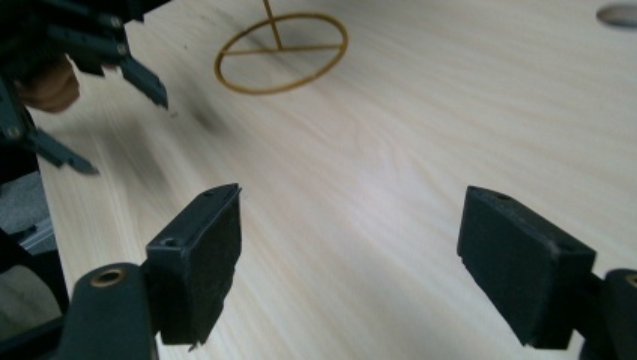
<question>The point at column 452, row 233 or the point at column 525, row 257: which one is farther away from the camera?</question>
<answer>The point at column 452, row 233</answer>
<question>how far away is the point at column 597, row 167 from the camera in this shot
Roughly is fine.</question>
<answer>22 cm</answer>
<question>Tell me the distance between the point at column 452, row 233 and the point at column 292, row 165. Roughly is fine.</question>
<answer>13 cm</answer>
<question>Is the point at column 513, row 53 nearer than 40 cm to the camera or not? Answer yes or no.</question>
<answer>Yes</answer>
<question>For this image, determine the depth of the point at column 489, row 18. Roughly is fine.</question>
<answer>34 cm</answer>
<question>The point at column 555, row 321 or the point at column 292, row 165, which one's closer?</question>
<answer>The point at column 555, row 321</answer>
<question>The point at column 597, row 167 is how far from the point at column 513, row 53? Roughly is fine.</question>
<answer>14 cm</answer>
